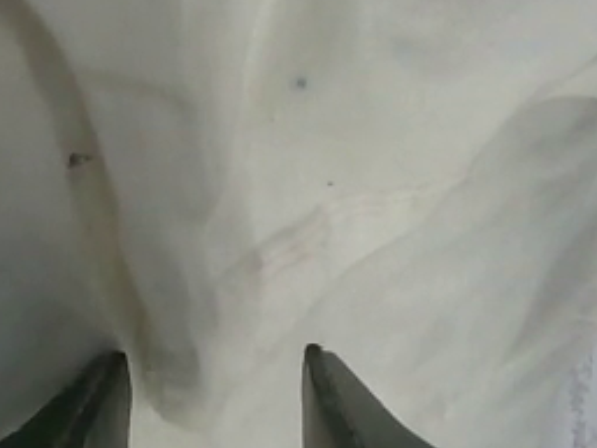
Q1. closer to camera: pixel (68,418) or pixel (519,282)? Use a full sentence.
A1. Measured from the camera, the closer of pixel (68,418) and pixel (519,282) is pixel (68,418).

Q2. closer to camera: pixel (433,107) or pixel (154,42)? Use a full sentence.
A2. Measured from the camera, the closer of pixel (433,107) and pixel (154,42) is pixel (154,42).

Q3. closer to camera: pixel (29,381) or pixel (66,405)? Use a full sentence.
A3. Measured from the camera, the closer of pixel (29,381) and pixel (66,405) is pixel (66,405).

